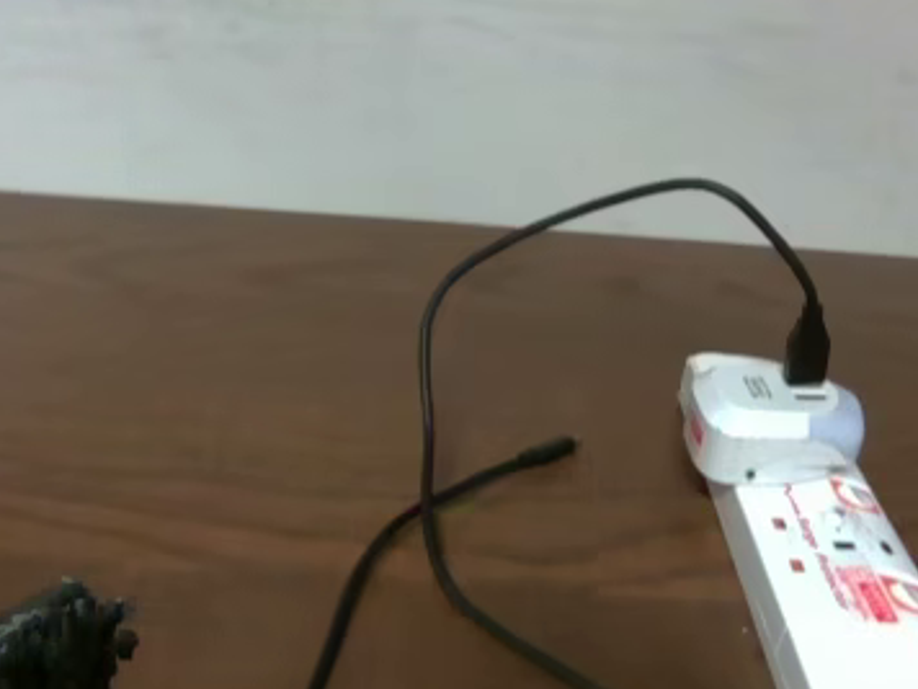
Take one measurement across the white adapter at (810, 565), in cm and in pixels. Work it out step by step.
Physical size ≈ 6.2 cm
Edges: (745, 590), (895, 534)
Size in the image = √((895 − 745)² + (590 − 534)²) = 160 px
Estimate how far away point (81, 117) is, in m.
0.579
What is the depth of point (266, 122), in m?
0.581
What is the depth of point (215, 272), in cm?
53.5
